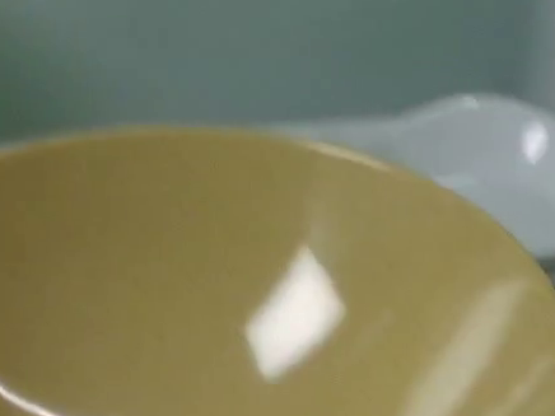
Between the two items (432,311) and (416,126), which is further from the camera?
(416,126)

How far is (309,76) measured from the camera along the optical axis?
2.119 feet

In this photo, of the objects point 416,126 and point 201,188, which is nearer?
point 201,188

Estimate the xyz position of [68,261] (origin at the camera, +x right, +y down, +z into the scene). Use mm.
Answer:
(-72, 18, 393)

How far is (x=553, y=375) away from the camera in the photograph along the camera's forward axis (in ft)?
0.992

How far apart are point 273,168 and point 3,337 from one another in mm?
109

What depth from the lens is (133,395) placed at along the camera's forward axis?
0.389 metres

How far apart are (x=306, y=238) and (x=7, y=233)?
0.101 m

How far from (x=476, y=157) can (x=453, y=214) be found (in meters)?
0.202

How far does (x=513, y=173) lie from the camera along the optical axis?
0.555 m

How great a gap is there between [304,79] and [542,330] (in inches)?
13.70

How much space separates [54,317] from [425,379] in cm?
12.7

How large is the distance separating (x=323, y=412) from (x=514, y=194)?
21.2 centimetres

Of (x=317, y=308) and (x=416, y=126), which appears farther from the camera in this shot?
(x=416, y=126)

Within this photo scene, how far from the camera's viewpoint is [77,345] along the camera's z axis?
15.29 inches

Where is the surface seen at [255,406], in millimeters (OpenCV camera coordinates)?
(-7, 67, 385)

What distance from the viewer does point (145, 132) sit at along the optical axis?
0.405 m

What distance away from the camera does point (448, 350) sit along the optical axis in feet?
1.156

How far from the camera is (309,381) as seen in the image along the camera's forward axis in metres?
0.382

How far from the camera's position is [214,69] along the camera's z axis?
0.638m

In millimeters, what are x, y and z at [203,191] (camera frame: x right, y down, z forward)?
(-26, -6, 403)
